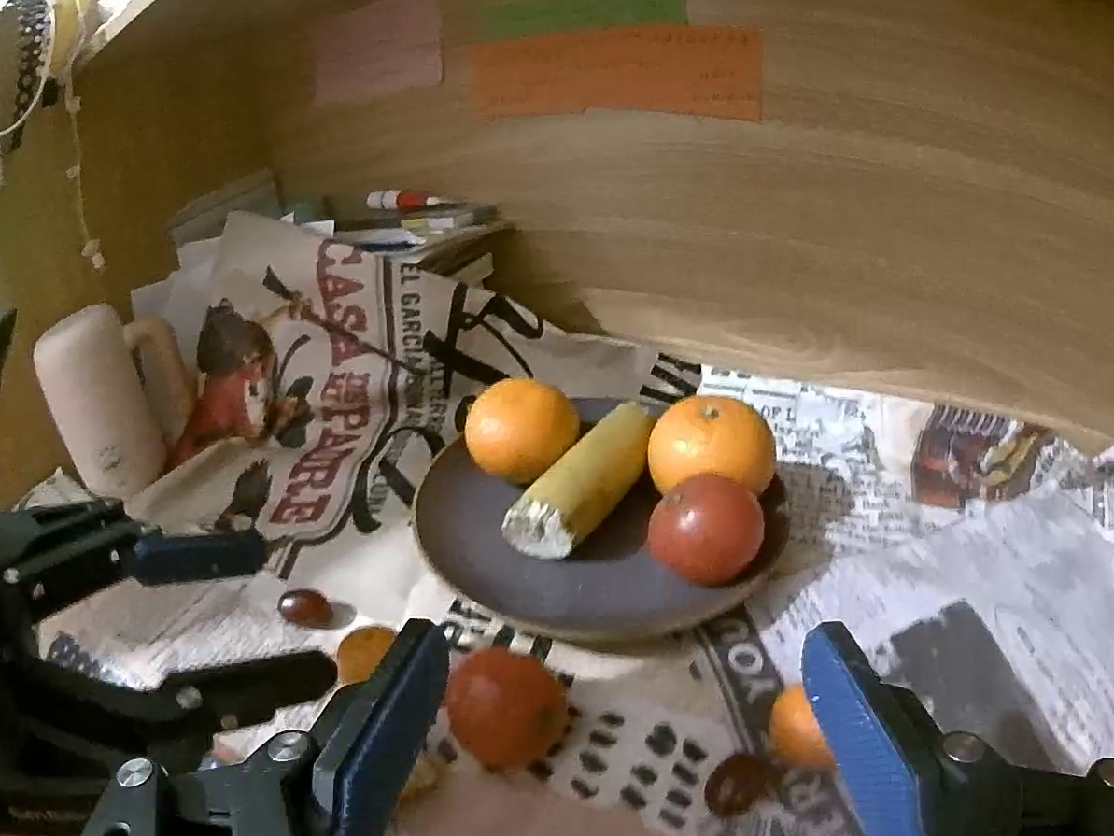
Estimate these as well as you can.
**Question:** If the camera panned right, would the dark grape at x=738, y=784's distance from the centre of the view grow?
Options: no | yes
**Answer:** no

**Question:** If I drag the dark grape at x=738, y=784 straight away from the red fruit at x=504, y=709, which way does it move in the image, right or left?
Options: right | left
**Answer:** right

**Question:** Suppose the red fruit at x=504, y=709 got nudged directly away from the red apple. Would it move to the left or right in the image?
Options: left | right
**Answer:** left

